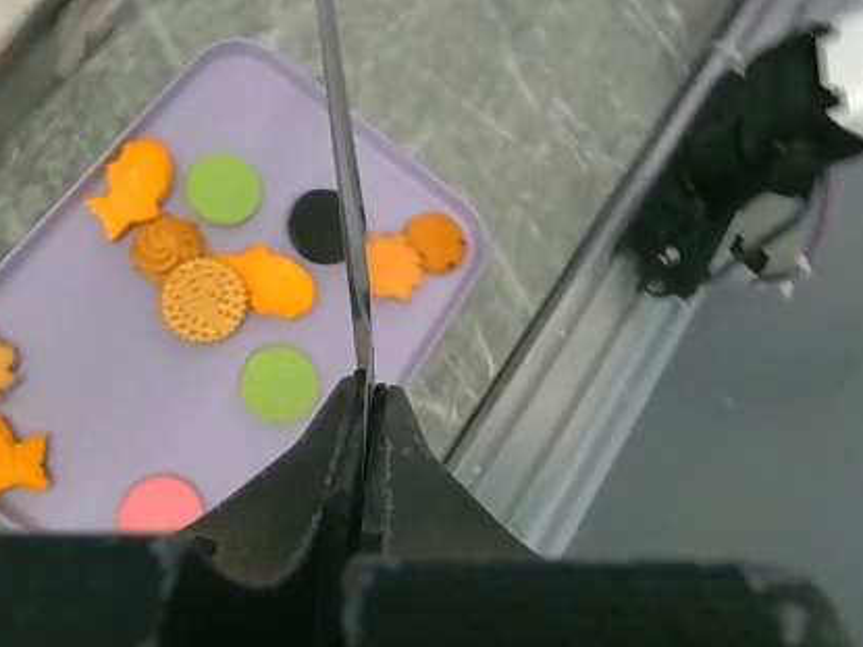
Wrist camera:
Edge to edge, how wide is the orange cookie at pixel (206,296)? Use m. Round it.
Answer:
Probably around 0.05 meters.
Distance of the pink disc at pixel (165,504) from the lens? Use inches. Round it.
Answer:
It's 17 inches away.
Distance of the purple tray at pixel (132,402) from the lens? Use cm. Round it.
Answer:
Close to 44 centimeters.
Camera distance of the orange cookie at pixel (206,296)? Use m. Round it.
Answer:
0.45 meters or so.
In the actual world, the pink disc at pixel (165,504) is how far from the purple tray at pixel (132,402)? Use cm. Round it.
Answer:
Just about 6 centimeters.
